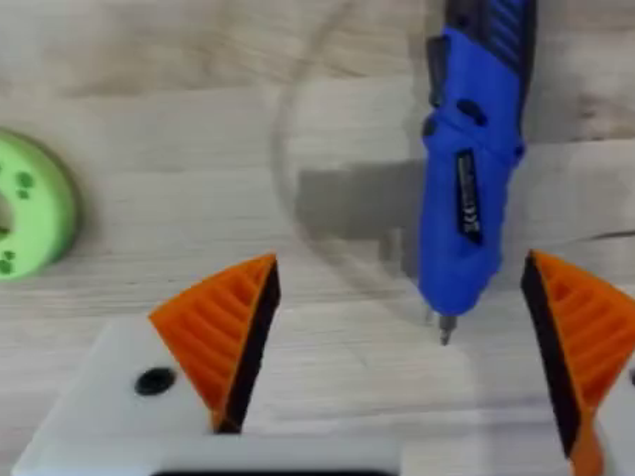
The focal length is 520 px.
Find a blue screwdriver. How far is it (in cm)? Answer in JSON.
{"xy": [482, 50], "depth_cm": 25.2}
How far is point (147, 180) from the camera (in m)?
0.31
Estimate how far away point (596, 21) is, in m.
0.28
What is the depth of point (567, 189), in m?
0.31
